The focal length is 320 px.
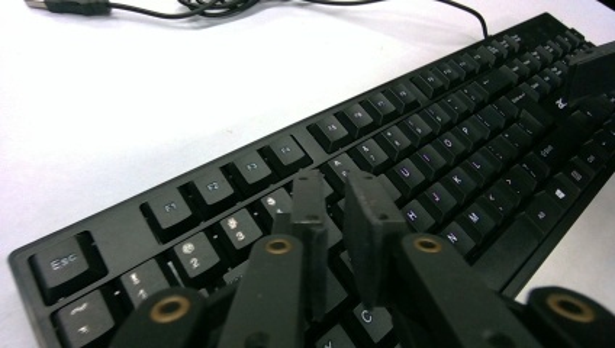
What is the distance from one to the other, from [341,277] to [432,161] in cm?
8.3

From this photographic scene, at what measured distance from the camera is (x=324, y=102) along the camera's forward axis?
204 millimetres

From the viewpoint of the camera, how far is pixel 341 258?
0.115 metres

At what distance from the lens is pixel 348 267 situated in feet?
0.391

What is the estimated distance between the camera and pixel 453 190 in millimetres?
160

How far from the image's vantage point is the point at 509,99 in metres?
0.210

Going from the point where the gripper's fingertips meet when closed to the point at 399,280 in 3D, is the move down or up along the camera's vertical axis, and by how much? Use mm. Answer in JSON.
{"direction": "down", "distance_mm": 18}

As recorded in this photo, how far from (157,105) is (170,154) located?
35 millimetres

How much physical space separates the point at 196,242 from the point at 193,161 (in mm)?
56

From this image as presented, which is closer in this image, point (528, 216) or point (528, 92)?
point (528, 216)

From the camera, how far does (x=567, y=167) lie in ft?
0.620

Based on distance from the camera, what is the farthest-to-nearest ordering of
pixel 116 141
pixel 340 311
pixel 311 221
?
pixel 116 141 > pixel 340 311 > pixel 311 221

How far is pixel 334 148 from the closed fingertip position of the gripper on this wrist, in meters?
0.051

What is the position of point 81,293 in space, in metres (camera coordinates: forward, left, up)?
(0.106, 0.076, -0.040)

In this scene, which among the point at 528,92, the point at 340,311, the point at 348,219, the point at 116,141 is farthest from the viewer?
the point at 528,92

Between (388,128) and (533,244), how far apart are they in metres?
0.092

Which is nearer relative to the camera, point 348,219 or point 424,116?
point 348,219

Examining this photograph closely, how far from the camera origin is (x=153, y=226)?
124 millimetres

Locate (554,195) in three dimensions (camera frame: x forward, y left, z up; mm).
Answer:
(175, -138, -12)

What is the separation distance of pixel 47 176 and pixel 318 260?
0.457 ft

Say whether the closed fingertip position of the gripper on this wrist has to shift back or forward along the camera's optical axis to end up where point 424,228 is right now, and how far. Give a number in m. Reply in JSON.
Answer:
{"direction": "forward", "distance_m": 0.031}

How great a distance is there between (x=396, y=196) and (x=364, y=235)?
71 millimetres

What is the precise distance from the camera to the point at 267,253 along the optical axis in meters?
0.068

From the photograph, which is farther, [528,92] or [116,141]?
[528,92]

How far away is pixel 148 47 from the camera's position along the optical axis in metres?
0.199

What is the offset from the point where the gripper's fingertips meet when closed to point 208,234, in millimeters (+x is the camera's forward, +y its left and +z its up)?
(10, 48, -16)

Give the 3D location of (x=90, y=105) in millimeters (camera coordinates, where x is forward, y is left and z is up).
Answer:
(167, 116, 37)
